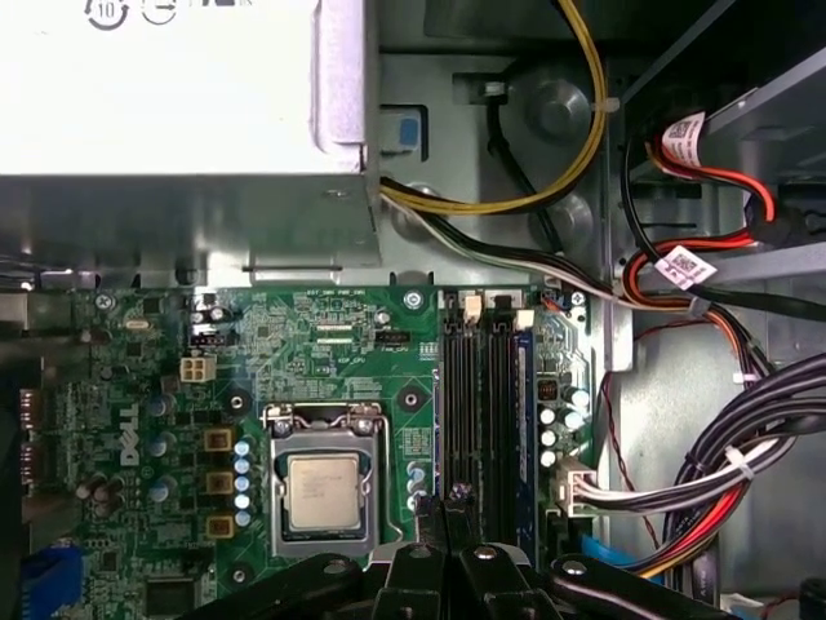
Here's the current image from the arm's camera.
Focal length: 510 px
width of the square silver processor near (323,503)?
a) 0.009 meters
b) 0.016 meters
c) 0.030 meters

c) 0.030 meters

